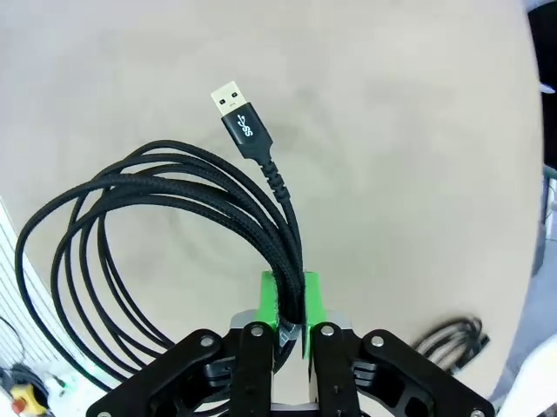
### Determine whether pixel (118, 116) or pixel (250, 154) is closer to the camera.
pixel (250, 154)

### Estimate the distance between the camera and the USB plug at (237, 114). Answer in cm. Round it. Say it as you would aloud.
twelve centimetres

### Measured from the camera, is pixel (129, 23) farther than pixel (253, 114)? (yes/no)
yes

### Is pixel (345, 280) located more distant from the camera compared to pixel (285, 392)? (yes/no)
no

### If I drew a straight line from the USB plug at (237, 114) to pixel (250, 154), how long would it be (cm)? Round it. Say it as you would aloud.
two centimetres

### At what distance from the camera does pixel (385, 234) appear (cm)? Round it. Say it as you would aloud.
twenty-nine centimetres

